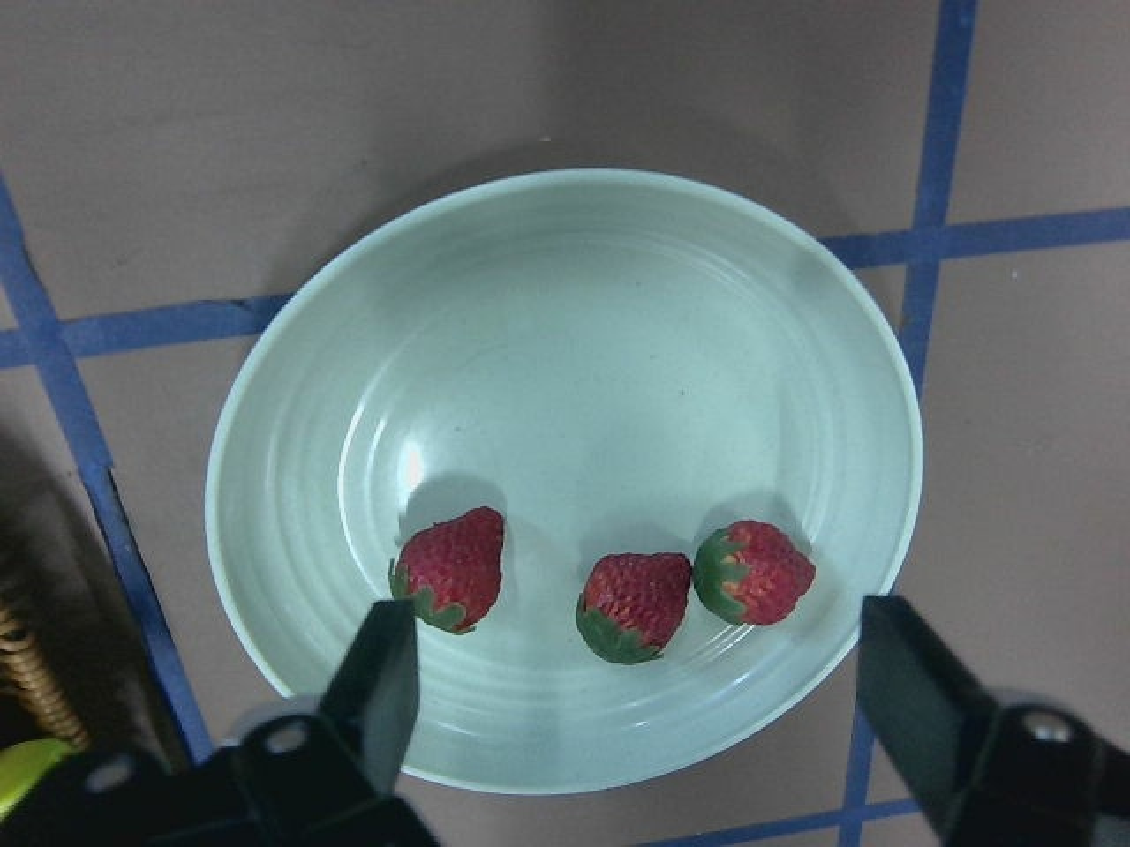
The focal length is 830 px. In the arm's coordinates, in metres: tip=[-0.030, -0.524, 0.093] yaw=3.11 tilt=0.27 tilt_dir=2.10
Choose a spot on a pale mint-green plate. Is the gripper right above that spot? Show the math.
Pale mint-green plate: pixel (622, 360)
Spot straight below the gripper: (580, 430)
Gap right in the picture ≈ 0.012 m
Gap up in the picture ≈ 0.020 m
Picture right, in the arm's axes = (cos(yaw), sin(yaw)) = (cos(3.11), sin(3.11)) = (-1.000, 0.032)
Picture up, in the arm's axes = (-sin(yaw), cos(yaw)) = (-0.032, -1.000)
Move = gap right × picture right + gap up × picture up = 0.012 × (-1.000, 0.032) + 0.020 × (-0.032, -1.000) = (-0.013, -0.020) m
Goal = tip + move = (-0.030, -0.524) + (-0.013, -0.020) = (-0.043, -0.544) m
Distance to move = √((-0.013)² + (-0.020)²) = 0.024 m
Lined up (within 0.02 m)? 0.024 ≥ 0.02, so no
